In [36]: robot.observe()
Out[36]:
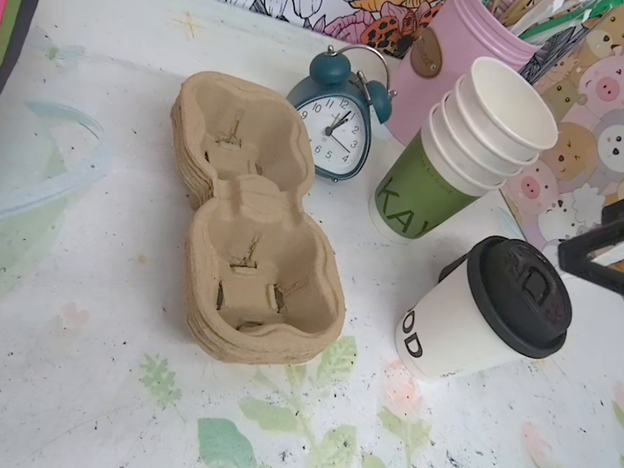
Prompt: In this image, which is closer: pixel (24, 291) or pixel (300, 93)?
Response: Pixel (24, 291) is closest.

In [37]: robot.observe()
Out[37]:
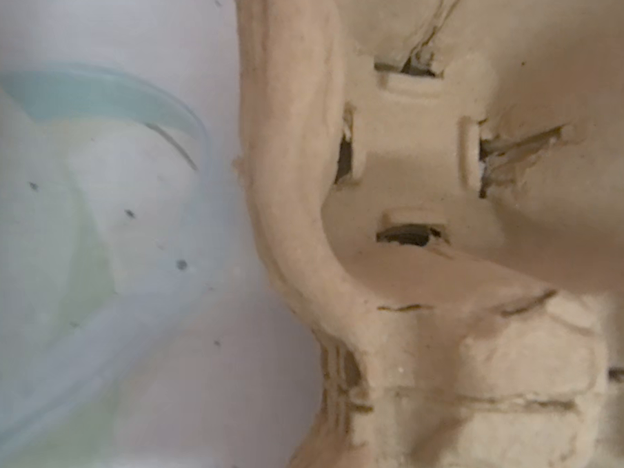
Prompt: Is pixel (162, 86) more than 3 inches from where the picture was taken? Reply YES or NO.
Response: YES

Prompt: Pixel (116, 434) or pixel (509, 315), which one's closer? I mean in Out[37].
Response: Pixel (509, 315) is closer to the camera.

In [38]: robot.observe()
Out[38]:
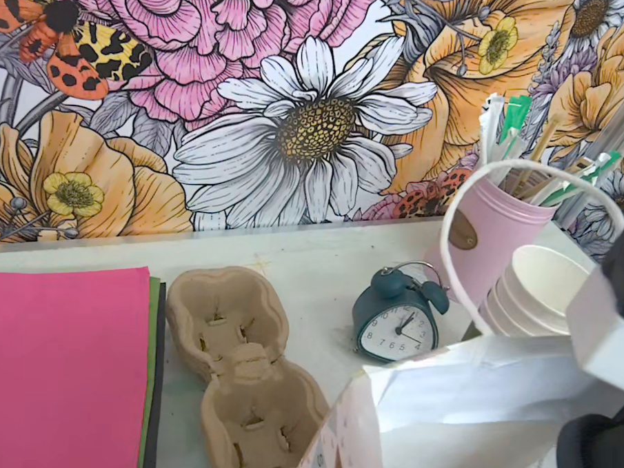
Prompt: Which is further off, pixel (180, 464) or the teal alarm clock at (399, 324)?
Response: The more distant is the teal alarm clock at (399, 324).

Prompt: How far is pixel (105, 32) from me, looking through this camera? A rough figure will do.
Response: Approximately 17 inches.

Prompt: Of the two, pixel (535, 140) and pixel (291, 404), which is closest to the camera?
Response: Going with pixel (291, 404).

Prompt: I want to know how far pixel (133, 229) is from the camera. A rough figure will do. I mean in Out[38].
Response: That's 22 inches.

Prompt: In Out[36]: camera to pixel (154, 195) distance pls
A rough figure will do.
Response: Close to 14 inches.

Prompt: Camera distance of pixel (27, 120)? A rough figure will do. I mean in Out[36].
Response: Maybe 13 inches.

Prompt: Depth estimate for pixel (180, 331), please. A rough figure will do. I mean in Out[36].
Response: About 12 inches.

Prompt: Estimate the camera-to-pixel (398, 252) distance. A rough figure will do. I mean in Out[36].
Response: Pixel (398, 252) sits about 19 inches away.

